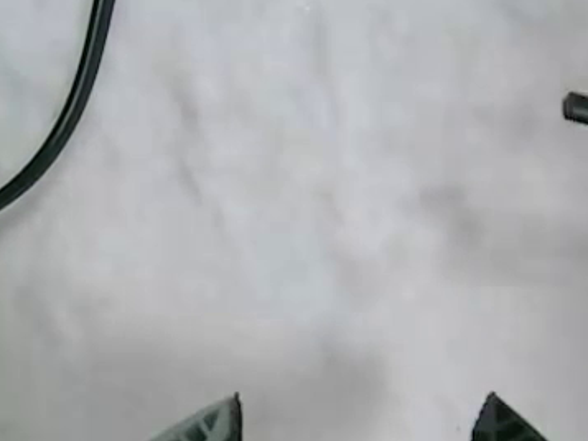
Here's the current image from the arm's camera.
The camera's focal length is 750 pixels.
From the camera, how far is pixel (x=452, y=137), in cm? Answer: about 13.6 cm
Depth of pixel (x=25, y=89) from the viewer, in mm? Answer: about 146 mm
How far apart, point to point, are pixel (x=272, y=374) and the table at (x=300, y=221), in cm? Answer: about 2.9 cm
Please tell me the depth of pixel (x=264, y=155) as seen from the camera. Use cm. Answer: about 14.0 cm
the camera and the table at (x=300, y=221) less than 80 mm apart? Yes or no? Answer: no
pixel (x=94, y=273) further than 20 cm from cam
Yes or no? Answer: no
